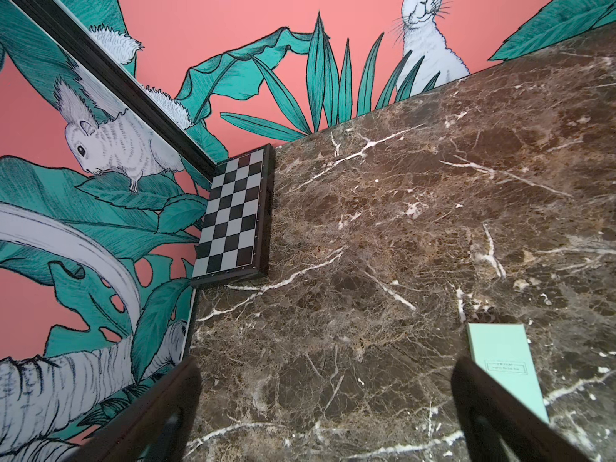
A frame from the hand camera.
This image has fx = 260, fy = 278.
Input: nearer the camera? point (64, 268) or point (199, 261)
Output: point (64, 268)
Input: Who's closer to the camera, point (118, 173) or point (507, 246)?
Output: Point (507, 246), by the look of it.
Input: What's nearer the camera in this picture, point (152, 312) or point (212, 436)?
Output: Closer: point (212, 436)
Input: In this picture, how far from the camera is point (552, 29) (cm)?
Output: The depth is 43.2cm.
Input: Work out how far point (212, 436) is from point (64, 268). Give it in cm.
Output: That's roughly 29.5cm.
